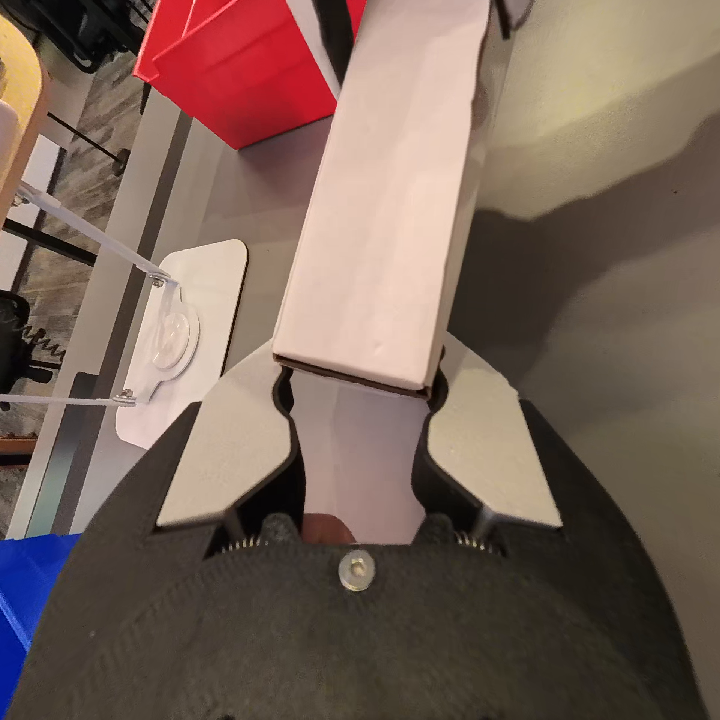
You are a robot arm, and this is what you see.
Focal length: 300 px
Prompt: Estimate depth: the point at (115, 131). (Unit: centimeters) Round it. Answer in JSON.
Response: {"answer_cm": 285}

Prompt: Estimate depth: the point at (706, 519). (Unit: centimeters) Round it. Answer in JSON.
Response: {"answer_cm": 12}

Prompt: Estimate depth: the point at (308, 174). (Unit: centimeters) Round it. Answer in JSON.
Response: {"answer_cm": 29}

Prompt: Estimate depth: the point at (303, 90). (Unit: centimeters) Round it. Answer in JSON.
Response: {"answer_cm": 26}

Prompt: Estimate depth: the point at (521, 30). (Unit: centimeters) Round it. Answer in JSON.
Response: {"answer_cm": 21}

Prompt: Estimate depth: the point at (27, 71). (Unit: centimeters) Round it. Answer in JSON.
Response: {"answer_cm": 19}

